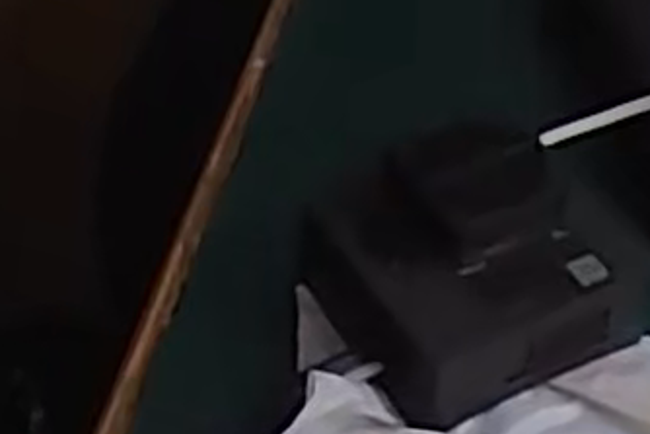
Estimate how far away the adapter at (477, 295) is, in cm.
38.5
